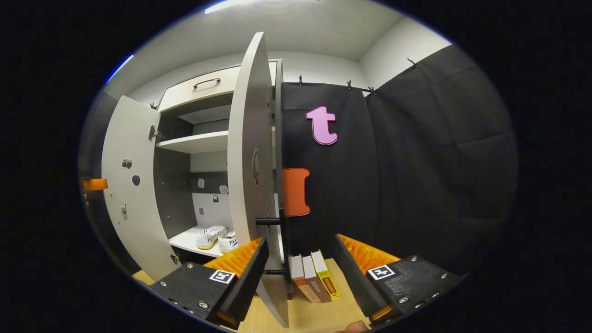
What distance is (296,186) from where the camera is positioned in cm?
78.3

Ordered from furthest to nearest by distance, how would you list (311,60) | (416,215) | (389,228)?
(311,60) → (389,228) → (416,215)

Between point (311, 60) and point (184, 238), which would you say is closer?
point (184, 238)

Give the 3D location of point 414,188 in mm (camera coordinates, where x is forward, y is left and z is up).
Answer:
(593, -615, -109)

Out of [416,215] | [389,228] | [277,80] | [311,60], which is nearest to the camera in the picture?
[277,80]

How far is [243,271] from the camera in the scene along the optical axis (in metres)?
0.08

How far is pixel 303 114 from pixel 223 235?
2.774 ft

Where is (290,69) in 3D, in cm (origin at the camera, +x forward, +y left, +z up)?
(148.4, 8.0, 146.9)

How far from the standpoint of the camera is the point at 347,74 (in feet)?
5.01

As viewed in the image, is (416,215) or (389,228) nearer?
(416,215)

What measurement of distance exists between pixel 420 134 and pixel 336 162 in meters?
0.52

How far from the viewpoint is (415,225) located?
21.25 inches

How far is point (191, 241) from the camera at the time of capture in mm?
441

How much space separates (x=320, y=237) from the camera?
2.590 feet

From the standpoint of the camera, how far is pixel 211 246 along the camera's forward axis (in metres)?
0.42

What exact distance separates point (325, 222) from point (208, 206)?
2.142 ft

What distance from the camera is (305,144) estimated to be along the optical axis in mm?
809

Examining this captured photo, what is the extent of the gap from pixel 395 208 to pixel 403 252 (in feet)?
1.04

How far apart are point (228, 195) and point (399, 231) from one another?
959 mm

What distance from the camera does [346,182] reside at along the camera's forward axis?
820mm

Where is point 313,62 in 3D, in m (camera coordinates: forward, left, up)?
(1.522, -0.227, 1.691)

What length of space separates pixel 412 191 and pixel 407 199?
0.06 metres
